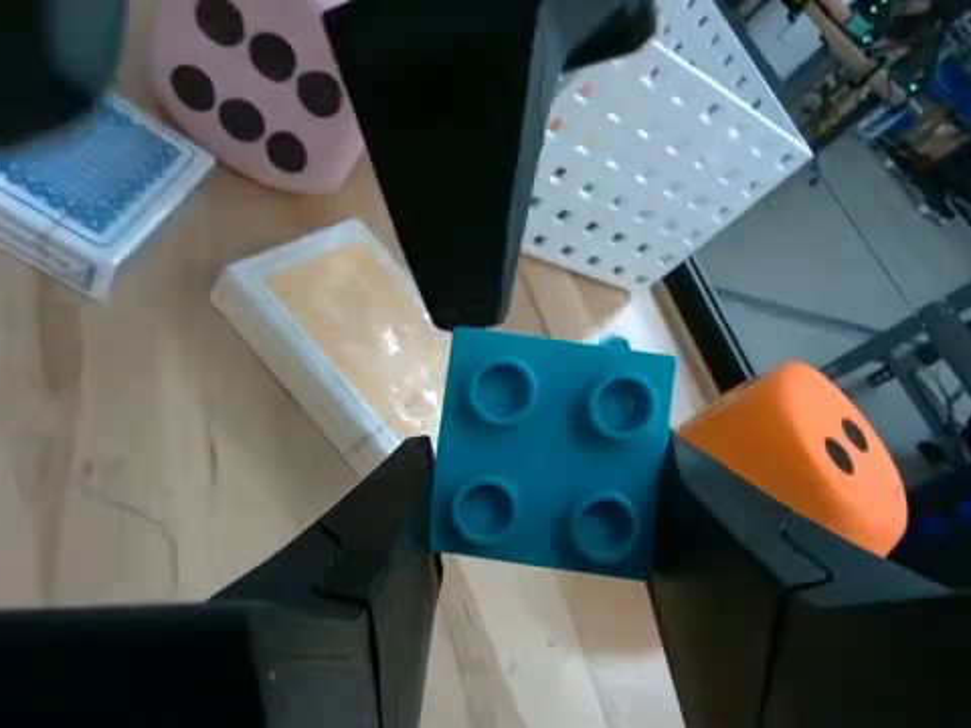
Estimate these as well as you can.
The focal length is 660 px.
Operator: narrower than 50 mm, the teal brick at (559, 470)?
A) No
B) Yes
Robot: B) Yes
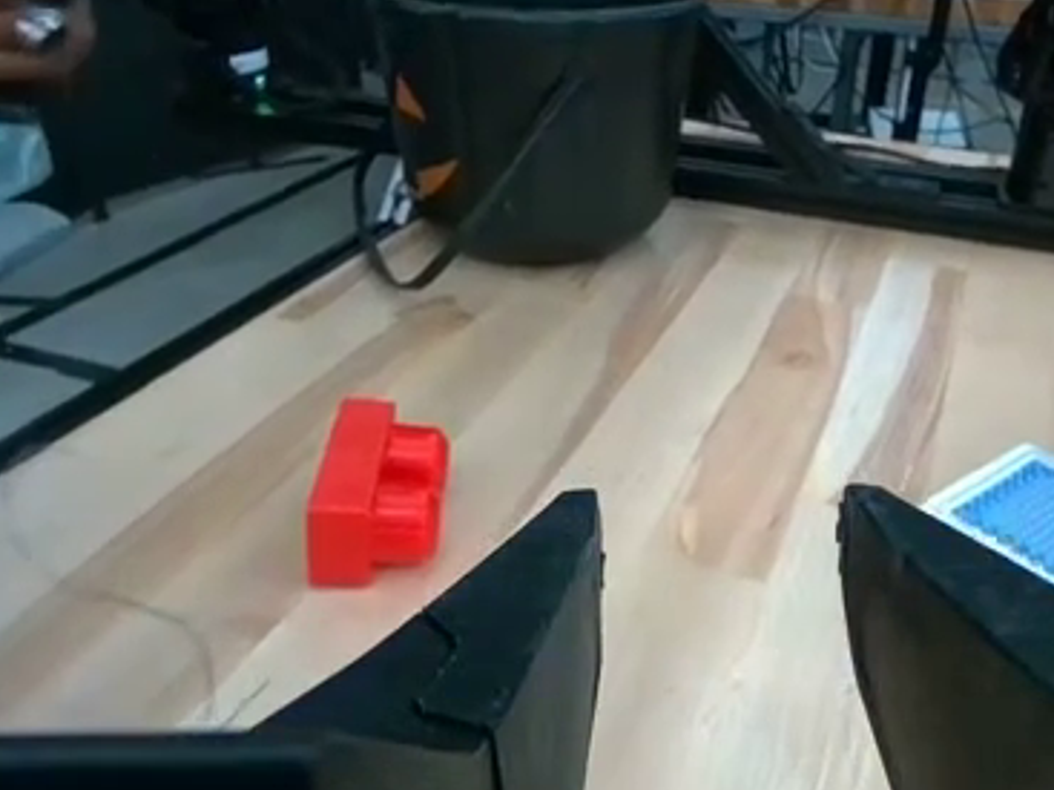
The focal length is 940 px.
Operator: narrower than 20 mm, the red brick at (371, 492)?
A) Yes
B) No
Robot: B) No
